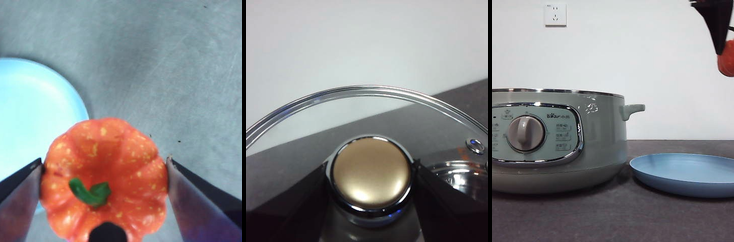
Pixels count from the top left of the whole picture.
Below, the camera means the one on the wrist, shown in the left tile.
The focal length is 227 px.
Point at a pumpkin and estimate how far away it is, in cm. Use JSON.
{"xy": [103, 174], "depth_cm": 12.1}
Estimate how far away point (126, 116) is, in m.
0.36
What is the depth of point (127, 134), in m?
0.13
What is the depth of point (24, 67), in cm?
30.2
